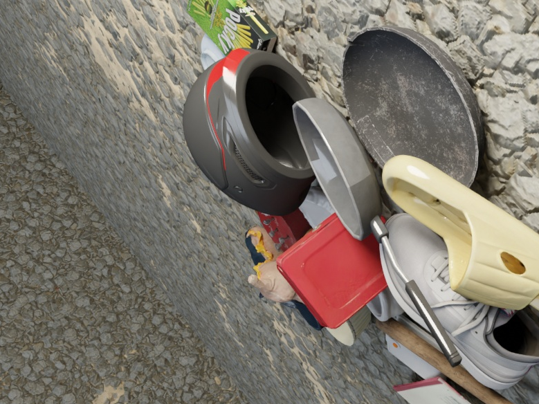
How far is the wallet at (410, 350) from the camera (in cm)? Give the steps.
Edges: (386, 321), (437, 376)
True size across the view ≈ 12.4 cm
Size in the image = √((437 − 386)² + (376 − 321)²) = 75 px
Focal length ≈ 630 px
Depth = focal length × true size ÷ size in the image = 630 × 12.4 ÷ 75 = 104.2 cm
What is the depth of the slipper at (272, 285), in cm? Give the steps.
Edges: (259, 226), (315, 329)
True size across the view ≈ 24.7 cm
Size in the image = √((315 − 259)² + (329 − 226)²) = 117 px
Depth = focal length × true size ÷ size in the image = 630 × 24.7 ÷ 117 = 133.0 cm
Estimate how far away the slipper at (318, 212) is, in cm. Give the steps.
Edges: (310, 190), (397, 317)
True size across the view ≈ 24.0 cm
Size in the image = √((397 − 310)² + (317 − 190)²) = 154 px
Depth = focal length × true size ÷ size in the image = 630 × 24.0 ÷ 154 = 98.2 cm
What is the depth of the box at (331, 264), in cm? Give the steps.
Edges: (300, 298), (375, 239)
True size across the view ≈ 13.3 cm
Size in the image = √((375 − 300)² + (298 − 239)²) = 95 px
Depth = focal length × true size ÷ size in the image = 630 × 13.3 ÷ 95 = 88.2 cm
